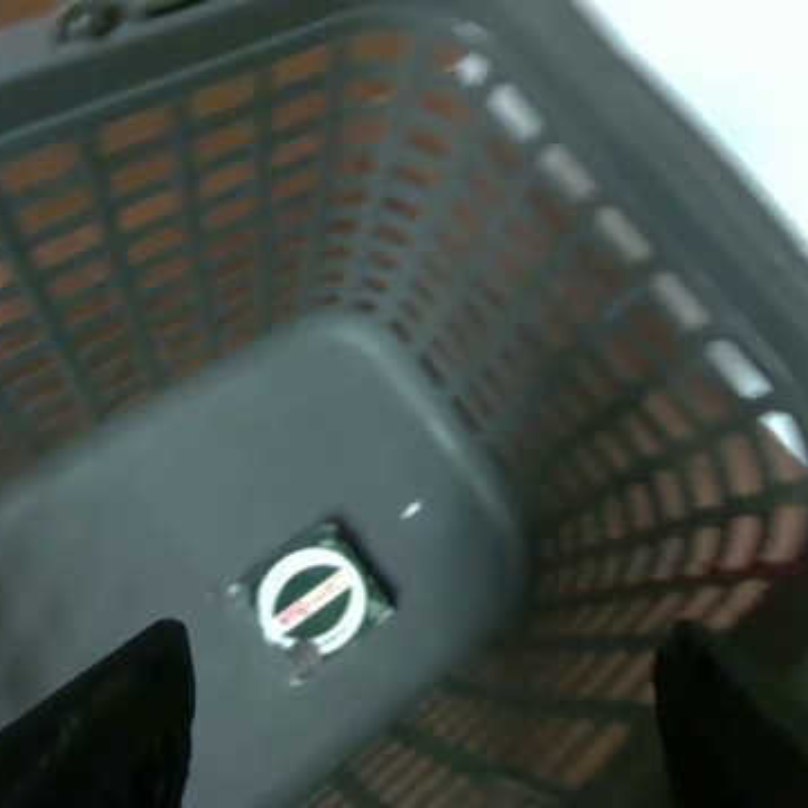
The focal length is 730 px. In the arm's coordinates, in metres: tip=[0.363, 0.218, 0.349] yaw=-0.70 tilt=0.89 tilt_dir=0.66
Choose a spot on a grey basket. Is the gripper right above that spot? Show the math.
Grey basket: pixel (304, 261)
Spot straight below the gripper: (258, 704)
Gap right in the picture ≈ -0.001 m
Gap up in the picture ≈ 0.229 m
Picture right, in the arm's axes = (cos(yaw), sin(yaw)) = (cos(-0.70), sin(-0.70)) = (0.765, -0.644)
Picture up, in the arm's axes = (-sin(yaw), cos(yaw)) = (0.644, 0.765)
Move = gap right × picture right + gap up × picture up = -0.001 × (0.765, -0.644) + 0.229 × (0.644, 0.765) = (0.147, 0.176) m
Target = tip + move = (0.363, 0.218) + (0.147, 0.176) = (0.510, 0.394) m
Distance to move = √(0.147² + 0.176²) = 0.229 m
Lined up (within 0.02 m)? 0.229 ≥ 0.02, so no
